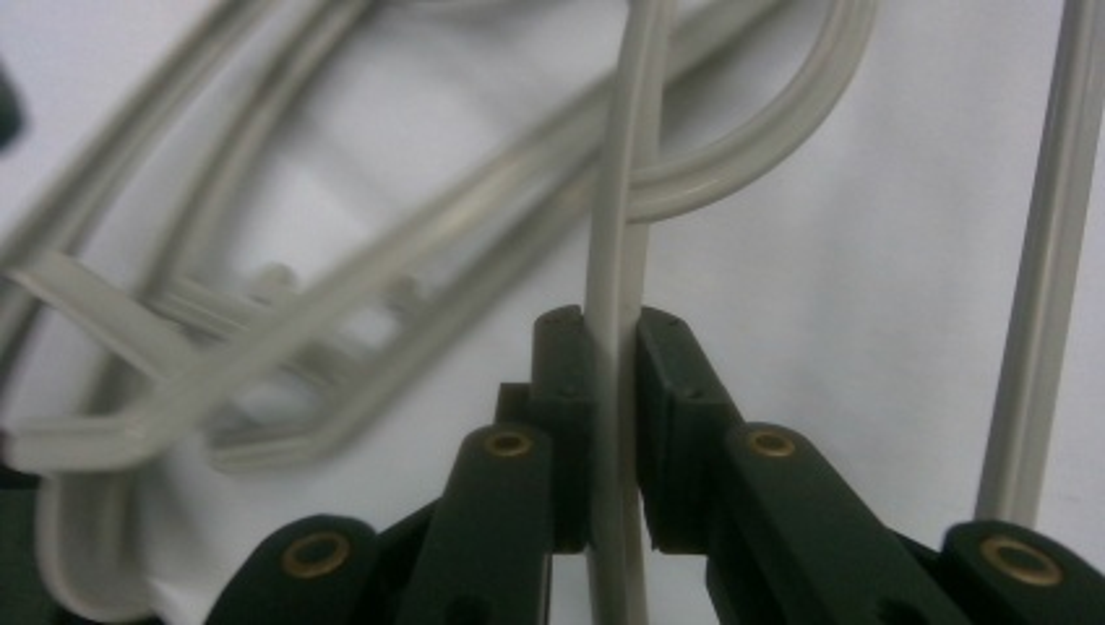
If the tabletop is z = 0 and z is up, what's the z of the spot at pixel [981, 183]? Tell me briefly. It's 0 millimetres up.
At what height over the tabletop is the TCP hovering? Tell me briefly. I'd estimate 39 millimetres.
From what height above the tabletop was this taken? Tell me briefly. The camera is at 150 millimetres.
